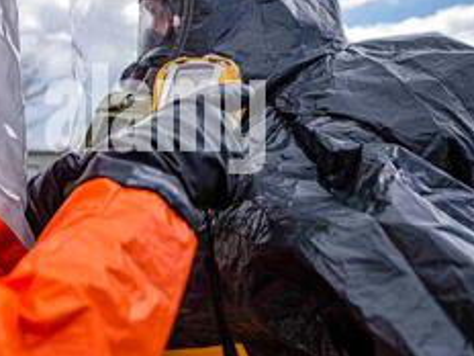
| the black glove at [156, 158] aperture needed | 0.109m |
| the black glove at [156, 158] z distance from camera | 0.635m |
